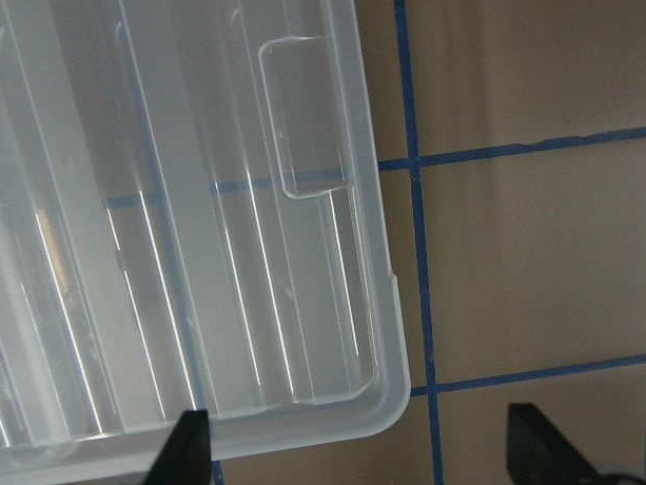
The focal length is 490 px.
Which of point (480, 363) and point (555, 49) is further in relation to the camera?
point (480, 363)

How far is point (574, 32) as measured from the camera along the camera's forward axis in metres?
0.441

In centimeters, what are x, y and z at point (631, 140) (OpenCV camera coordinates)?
(29.5, -9.7, 46.8)

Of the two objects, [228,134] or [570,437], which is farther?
[570,437]

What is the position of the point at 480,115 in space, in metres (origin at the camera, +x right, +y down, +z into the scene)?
(0.145, -0.118, 0.455)

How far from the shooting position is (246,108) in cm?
44.5

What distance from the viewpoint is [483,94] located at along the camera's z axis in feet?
1.478

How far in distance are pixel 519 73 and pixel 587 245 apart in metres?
0.184

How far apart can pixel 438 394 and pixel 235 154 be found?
1.070 feet

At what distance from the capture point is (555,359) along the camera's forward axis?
1.705ft

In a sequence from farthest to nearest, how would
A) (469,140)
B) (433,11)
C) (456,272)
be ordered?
(456,272), (469,140), (433,11)

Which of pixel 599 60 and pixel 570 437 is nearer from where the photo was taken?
pixel 599 60

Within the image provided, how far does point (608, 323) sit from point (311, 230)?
0.328 meters

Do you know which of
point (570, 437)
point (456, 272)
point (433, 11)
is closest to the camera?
point (433, 11)

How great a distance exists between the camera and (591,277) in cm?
49.9

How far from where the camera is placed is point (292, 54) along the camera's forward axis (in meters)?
0.428

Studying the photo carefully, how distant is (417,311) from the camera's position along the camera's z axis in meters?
0.499

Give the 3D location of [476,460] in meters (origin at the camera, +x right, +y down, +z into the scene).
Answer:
(0.171, 0.242, 0.544)

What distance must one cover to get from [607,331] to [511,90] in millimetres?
273

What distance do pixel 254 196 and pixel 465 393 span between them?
0.305 meters

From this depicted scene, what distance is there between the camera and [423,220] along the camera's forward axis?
476 mm

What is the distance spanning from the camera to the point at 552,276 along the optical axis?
497 mm

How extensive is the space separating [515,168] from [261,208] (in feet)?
0.804
